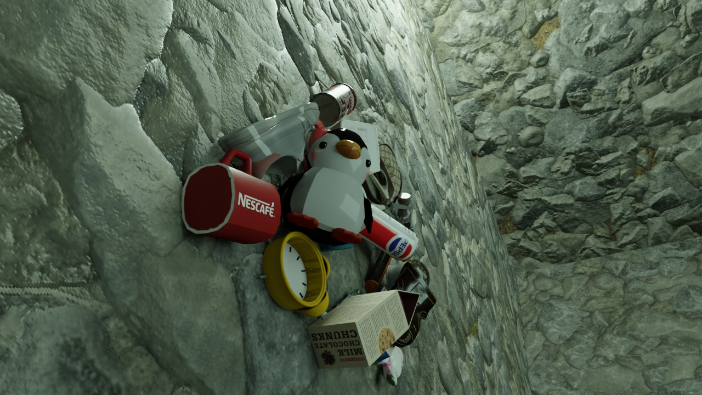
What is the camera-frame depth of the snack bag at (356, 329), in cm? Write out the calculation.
Opposite edges: (307, 332), (412, 318)
Real size across the view ≈ 17.7 cm
Apparent size = √((412 − 307)² + (332 − 318)²) = 106 px
Focal length ≈ 500 px
Depth = focal length × real size / apparent size = 500 × 17.7 / 106 = 83.5 cm
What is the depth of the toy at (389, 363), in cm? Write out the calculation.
Opposite edges: (393, 346), (393, 385)
Real size across the view ≈ 7.9 cm
Apparent size = 385 − 346 = 39 px
Depth = focal length × real size / apparent size = 500 × 7.9 / 39 = 101.3 cm
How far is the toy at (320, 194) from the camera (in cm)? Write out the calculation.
Opposite edges: (329, 130), (329, 245)
Real size across the view ≈ 18.7 cm
Apparent size = 245 − 130 = 115 px
Depth = focal length × real size / apparent size = 500 × 18.7 / 115 = 81.3 cm
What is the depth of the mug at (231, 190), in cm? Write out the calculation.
Opposite edges: (181, 197), (280, 197)
Real size across the view ≈ 12.3 cm
Apparent size = 280 − 181 = 99 px
Depth = focal length × real size / apparent size = 500 × 12.3 / 99 = 62.1 cm
